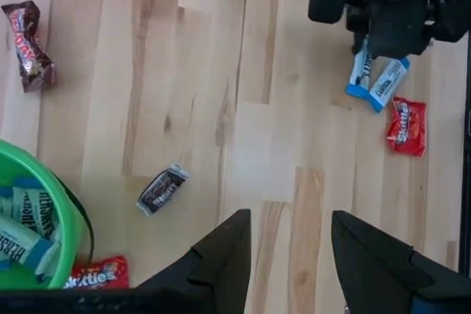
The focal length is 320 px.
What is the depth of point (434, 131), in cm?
47.7
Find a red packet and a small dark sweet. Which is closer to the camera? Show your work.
Red packet: at (407, 127), depth ≈ 45.1 cm
Small dark sweet: at (36, 65), depth ≈ 34.0 cm
Comparison: 34.0 < 45.1
Closer: small dark sweet
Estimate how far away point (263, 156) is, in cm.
41.6
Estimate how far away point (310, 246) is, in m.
0.426
